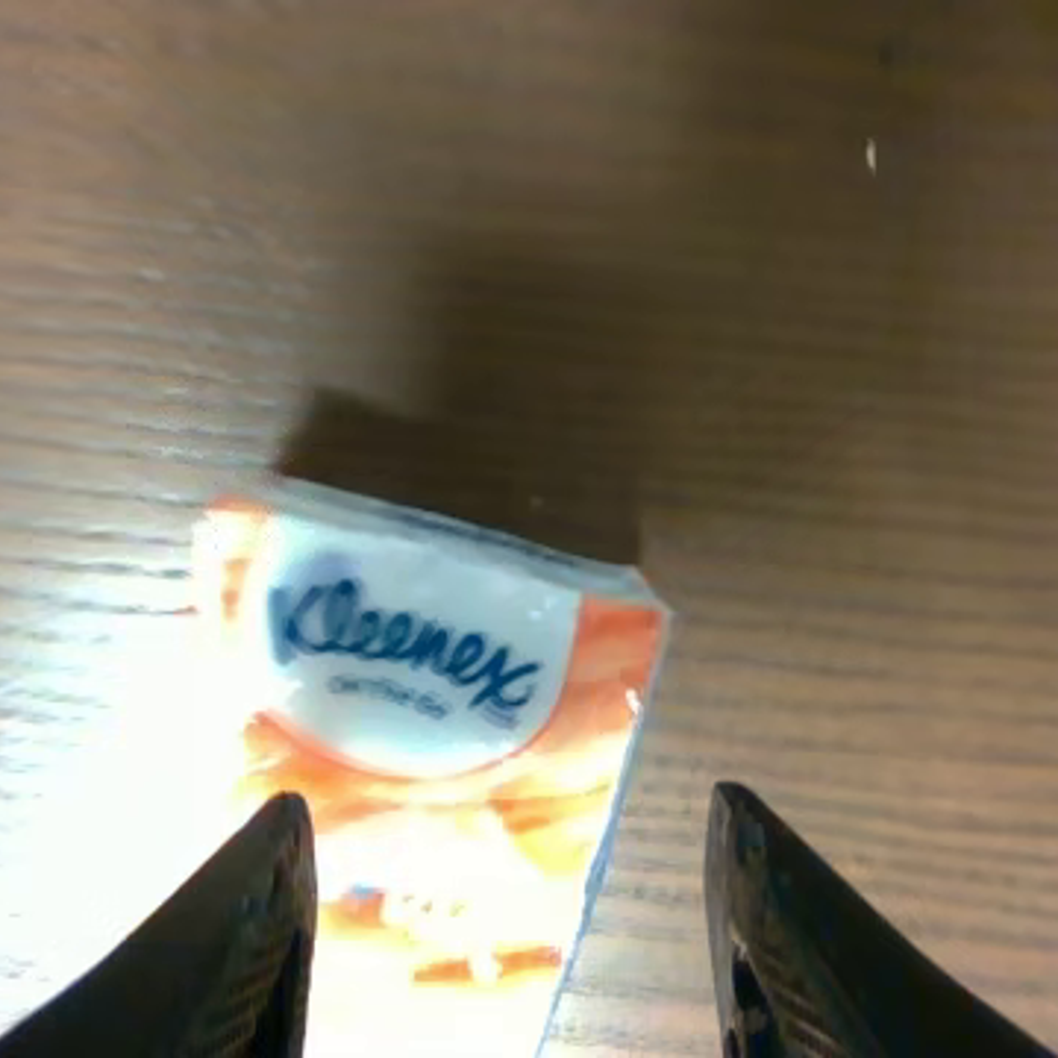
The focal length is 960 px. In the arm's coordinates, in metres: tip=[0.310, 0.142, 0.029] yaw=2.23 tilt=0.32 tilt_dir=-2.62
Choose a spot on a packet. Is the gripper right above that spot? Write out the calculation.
Packet: at (427, 650)
Going straight down, the gripper lands at: (488, 831)
Gap right in the image ≈ -0.007 m
Gap up in the image ≈ 0.021 m
Image right, in the arm's axes = (cos(yaw), sin(yaw)) = (cos(2.23), sin(2.23)) = (-0.612, 0.790)
Image up, in the arm's axes = (-sin(yaw), cos(yaw)) = (-0.790, -0.612)
Move = gap right * image right + gap up * image up = -0.007 * (-0.612, 0.790) + 0.021 * (-0.790, -0.612) = (-0.012, -0.018) m
Target = tip + move = (0.310, 0.142) + (-0.012, -0.018) = (0.298, 0.124) m
Length of the move = sqrt((-0.012)^2 + (-0.018)^2) = 0.022 m
Lined up (within 0.02 m)? 0.022 >= 0.02, so no
